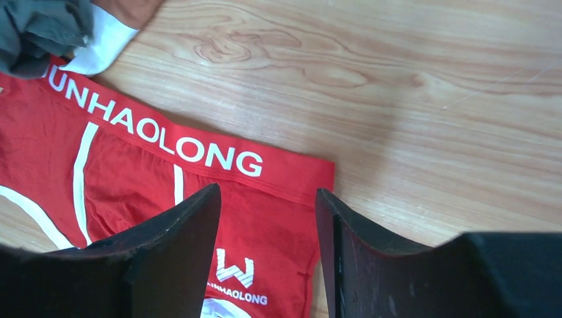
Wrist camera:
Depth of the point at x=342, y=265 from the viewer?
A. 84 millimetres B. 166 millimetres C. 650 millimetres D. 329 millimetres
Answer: A.
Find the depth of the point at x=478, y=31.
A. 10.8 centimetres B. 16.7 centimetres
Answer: B.
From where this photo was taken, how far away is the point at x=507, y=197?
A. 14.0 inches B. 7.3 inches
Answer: B.
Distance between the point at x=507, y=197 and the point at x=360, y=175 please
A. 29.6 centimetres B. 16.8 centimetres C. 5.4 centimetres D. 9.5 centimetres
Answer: D.
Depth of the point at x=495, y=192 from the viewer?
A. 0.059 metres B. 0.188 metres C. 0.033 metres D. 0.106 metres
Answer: B.
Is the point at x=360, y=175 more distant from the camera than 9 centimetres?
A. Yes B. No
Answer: A.
